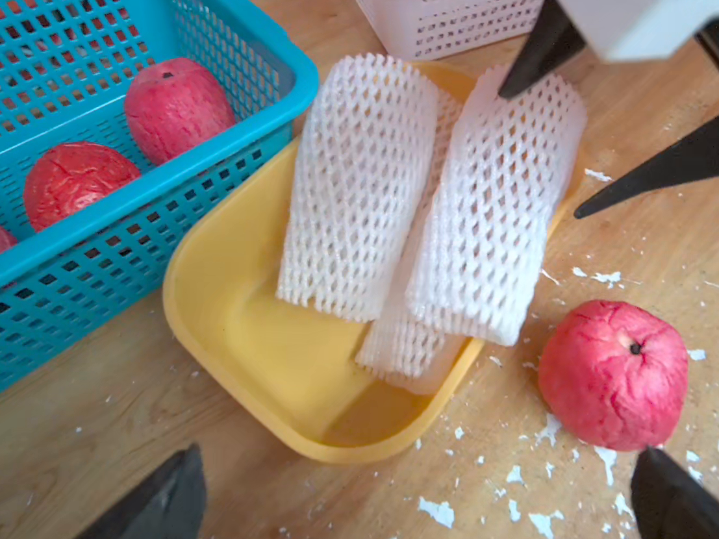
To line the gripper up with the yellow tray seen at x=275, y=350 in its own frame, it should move 3 in to the left and 4 in down.
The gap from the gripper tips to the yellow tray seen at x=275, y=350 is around 8 in.
